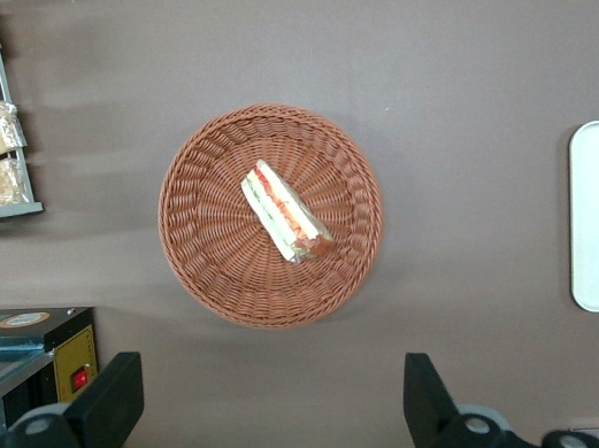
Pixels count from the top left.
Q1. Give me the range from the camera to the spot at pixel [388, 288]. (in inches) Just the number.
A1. 25.1

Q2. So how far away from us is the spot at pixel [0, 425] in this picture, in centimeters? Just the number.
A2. 53.8

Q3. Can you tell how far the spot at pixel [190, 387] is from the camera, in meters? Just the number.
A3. 0.674

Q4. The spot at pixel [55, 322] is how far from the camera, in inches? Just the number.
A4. 23.5

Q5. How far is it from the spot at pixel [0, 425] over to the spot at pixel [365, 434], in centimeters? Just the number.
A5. 47.6

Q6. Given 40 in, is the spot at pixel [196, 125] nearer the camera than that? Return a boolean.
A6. True

